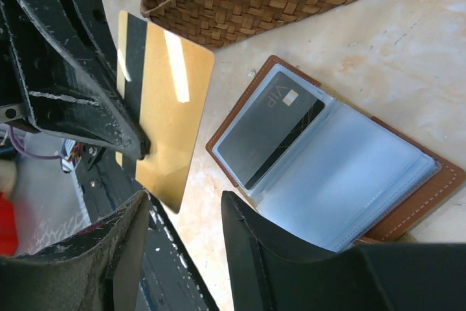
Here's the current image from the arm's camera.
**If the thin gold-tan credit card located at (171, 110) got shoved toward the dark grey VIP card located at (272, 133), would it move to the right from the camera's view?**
yes

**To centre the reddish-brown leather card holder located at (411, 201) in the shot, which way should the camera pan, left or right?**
right

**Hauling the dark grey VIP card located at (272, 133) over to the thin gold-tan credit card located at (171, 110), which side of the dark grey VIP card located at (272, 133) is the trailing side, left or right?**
right

